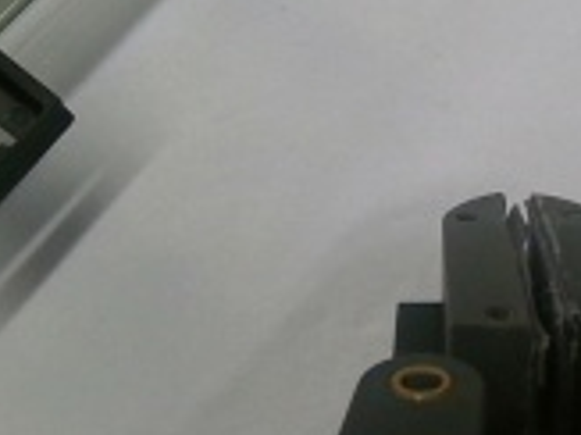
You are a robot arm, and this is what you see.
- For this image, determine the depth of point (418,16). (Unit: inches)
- 5.1 inches
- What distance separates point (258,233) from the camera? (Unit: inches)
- 4.6 inches
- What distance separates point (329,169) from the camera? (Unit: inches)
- 4.7 inches
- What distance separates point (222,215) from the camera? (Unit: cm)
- 11.8 centimeters
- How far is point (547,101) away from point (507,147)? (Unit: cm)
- 1.1 centimeters
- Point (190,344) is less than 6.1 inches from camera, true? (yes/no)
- Yes
